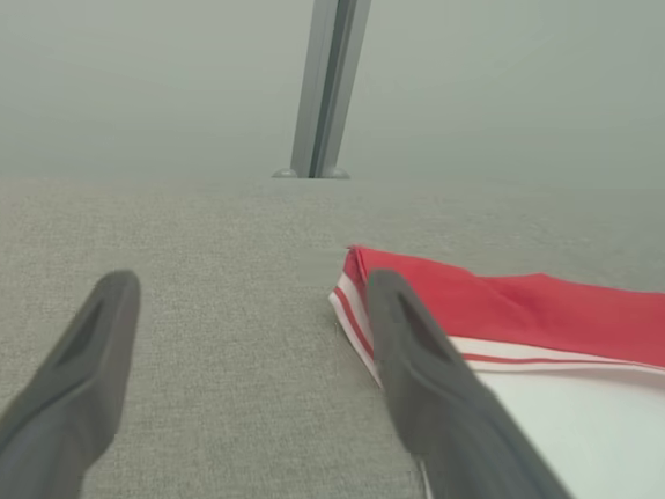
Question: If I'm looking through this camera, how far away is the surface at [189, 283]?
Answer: about 29.3 cm

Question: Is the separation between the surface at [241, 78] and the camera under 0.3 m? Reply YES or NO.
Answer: NO

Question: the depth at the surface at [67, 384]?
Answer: about 7.3 cm

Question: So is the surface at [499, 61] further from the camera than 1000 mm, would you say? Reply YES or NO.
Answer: NO

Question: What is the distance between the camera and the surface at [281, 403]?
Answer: about 23.5 cm

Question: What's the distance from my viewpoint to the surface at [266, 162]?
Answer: about 75.7 cm

